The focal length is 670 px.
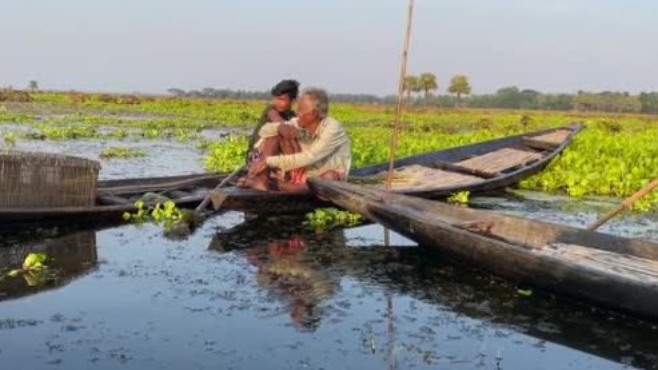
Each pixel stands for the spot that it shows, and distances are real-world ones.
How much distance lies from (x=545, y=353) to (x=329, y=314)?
1212mm

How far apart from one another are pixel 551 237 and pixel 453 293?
1.07 m

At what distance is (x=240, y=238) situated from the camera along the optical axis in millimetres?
5800

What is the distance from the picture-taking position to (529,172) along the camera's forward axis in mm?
9030

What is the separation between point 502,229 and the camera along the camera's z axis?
207 inches

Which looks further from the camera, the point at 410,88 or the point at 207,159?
the point at 410,88

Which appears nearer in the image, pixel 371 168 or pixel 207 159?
pixel 371 168

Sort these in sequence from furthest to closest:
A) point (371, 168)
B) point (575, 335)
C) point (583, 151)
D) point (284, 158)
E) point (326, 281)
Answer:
point (583, 151) > point (371, 168) > point (284, 158) > point (326, 281) > point (575, 335)

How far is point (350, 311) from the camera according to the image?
3.99 metres

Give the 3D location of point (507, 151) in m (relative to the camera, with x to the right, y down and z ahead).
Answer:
(2.80, -0.52, 10.47)

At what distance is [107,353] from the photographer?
3.25 m

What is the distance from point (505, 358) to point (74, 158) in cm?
381

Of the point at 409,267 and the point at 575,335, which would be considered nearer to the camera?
the point at 575,335

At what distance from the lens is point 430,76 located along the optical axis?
219 feet

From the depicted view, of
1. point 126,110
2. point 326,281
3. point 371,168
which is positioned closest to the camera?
point 326,281

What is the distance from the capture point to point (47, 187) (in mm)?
5429

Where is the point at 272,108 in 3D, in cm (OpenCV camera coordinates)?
(-57, -78, 686)

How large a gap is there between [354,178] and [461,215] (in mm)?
2654

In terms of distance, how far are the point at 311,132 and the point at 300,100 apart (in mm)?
332

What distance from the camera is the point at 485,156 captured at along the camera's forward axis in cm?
995

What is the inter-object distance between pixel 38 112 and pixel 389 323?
2711 cm

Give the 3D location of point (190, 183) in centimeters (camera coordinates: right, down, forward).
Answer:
(-143, -1, 697)

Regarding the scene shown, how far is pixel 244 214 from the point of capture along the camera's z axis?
6.80m
